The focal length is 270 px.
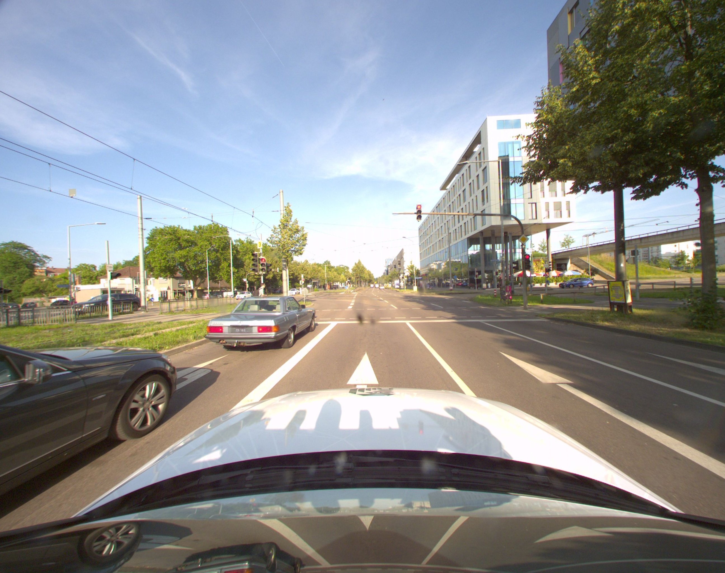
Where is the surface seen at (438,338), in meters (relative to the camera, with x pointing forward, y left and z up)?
(7.75, -2.04, -1.50)

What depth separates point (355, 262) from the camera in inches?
2953

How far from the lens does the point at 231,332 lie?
19.0ft

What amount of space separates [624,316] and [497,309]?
6099mm

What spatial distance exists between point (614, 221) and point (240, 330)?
14300 mm

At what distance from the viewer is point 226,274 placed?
188ft

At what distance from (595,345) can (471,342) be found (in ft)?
9.29

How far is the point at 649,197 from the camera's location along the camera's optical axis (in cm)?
995

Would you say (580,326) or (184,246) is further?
(184,246)

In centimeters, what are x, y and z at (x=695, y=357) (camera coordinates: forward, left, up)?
(535, -646, -141)

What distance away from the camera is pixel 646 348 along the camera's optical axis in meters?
6.22

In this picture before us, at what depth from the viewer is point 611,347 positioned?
636 centimetres

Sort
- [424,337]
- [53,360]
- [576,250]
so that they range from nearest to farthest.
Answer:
[53,360], [424,337], [576,250]

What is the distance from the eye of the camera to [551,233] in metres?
50.2

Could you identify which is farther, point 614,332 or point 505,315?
point 505,315

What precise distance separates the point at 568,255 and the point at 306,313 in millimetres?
66767

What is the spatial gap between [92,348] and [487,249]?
61.4 m

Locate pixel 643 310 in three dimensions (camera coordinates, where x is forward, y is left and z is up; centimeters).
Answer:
(1183, -1205, -109)

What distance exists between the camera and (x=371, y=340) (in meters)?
7.57

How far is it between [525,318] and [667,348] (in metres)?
5.71

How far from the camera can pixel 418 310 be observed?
1561cm

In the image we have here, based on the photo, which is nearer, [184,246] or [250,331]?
[250,331]

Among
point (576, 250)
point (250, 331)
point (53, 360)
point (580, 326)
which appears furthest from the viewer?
point (576, 250)
